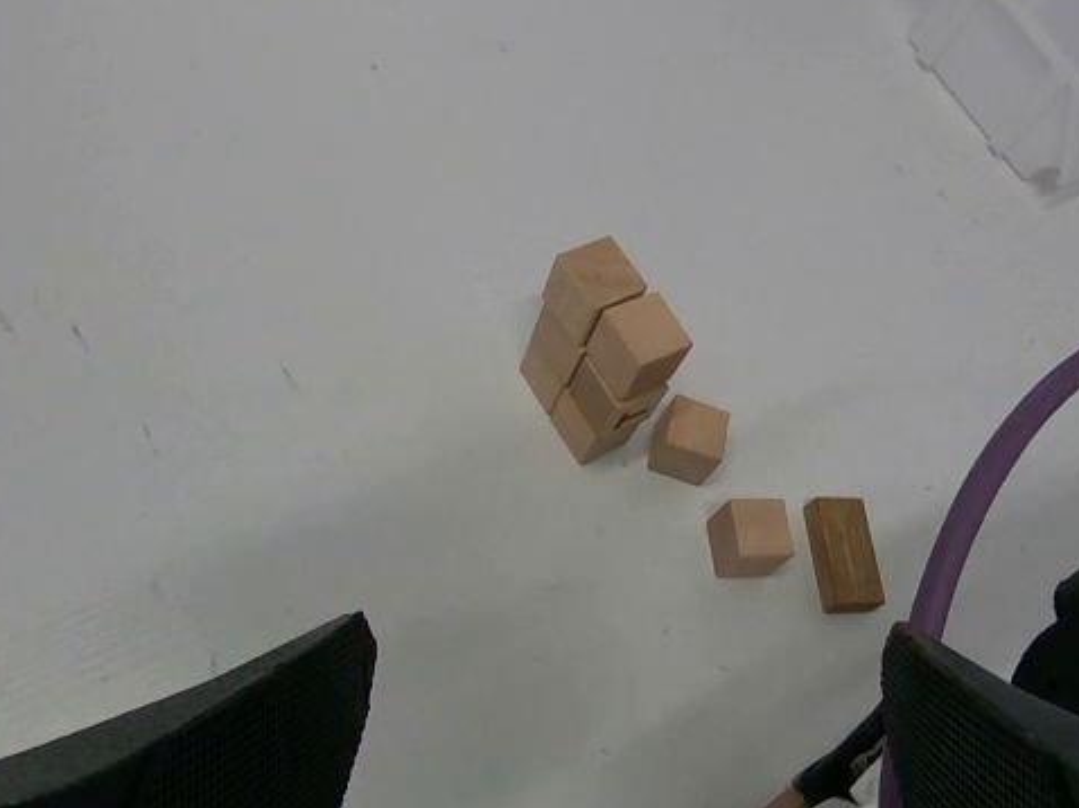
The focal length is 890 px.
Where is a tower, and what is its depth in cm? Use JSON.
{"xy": [599, 341], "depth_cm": 38.1}
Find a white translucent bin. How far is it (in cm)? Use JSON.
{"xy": [1044, 82], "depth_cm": 61.9}
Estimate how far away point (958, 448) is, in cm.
53.3
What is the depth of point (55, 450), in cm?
35.8
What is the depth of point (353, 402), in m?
0.411
